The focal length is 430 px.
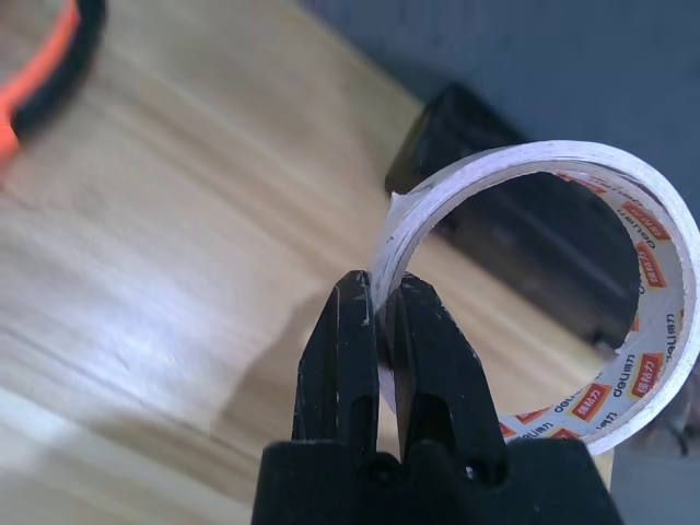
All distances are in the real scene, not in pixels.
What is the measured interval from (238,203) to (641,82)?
0.199 meters

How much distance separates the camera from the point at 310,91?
0.735 ft

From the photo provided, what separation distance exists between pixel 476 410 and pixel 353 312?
0.120 ft

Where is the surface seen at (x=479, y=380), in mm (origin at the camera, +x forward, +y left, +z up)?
(79, -24, -22)

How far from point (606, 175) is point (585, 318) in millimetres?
158

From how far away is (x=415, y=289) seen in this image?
0.109m

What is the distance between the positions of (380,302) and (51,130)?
0.147 metres

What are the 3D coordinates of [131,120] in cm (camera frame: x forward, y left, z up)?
(18.0, 9.0, 5.9)

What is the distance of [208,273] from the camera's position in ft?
0.571

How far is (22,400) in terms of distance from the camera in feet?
0.453

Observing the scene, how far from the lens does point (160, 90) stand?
0.621 feet

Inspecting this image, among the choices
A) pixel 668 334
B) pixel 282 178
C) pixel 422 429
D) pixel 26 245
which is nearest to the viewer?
pixel 422 429

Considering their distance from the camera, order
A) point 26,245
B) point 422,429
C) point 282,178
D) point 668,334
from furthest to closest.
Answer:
point 282,178, point 26,245, point 668,334, point 422,429

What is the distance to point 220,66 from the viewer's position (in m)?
0.206

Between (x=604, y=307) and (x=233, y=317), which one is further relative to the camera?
(x=604, y=307)

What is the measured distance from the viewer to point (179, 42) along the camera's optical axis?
20.1cm

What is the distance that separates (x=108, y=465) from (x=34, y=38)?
16.8 centimetres

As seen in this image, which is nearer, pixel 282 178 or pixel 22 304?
pixel 22 304

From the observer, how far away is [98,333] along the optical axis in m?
0.153

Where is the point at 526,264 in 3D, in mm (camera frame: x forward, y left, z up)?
(224, -93, -2)

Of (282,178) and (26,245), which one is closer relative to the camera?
(26,245)

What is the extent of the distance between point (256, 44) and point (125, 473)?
0.199 m

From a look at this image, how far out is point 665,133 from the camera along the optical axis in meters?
0.221
